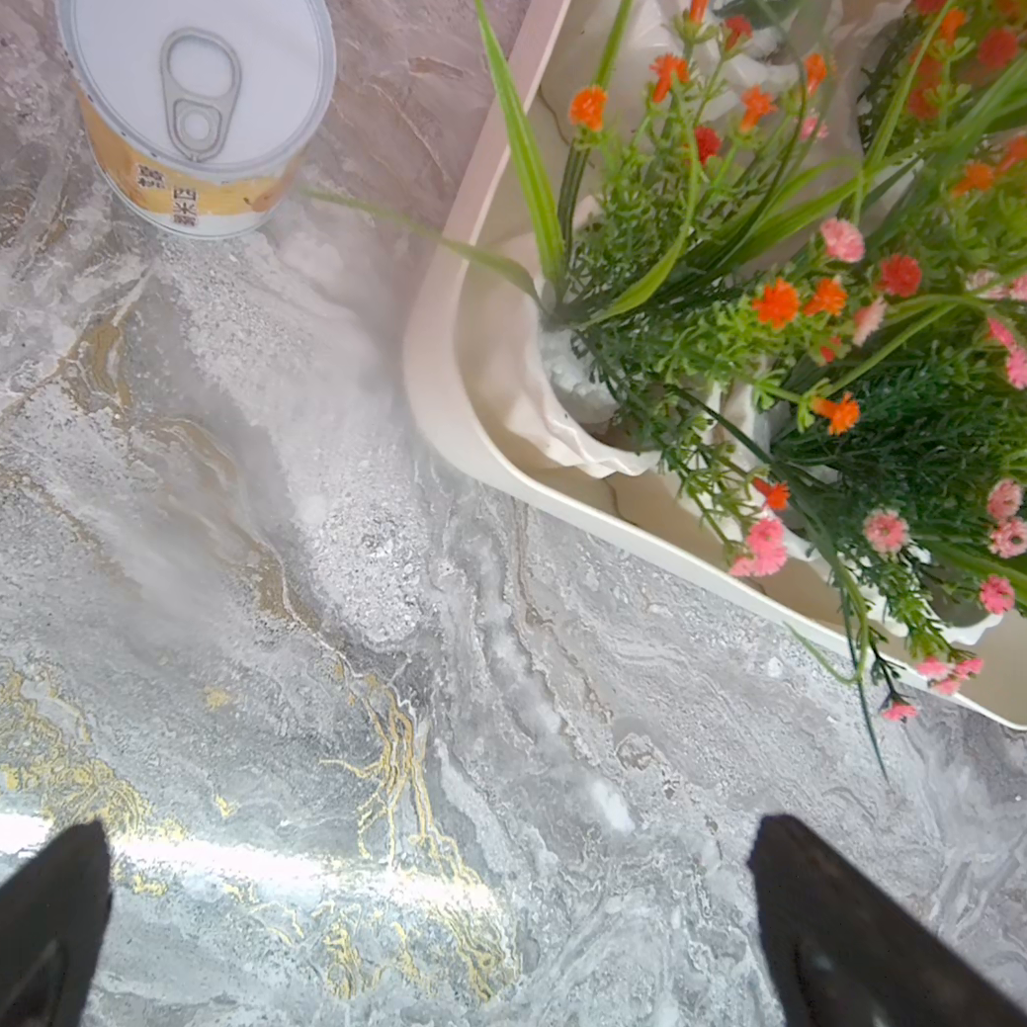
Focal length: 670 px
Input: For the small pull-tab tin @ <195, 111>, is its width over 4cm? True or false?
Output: False.
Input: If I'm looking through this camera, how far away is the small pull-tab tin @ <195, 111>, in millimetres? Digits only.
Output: 189
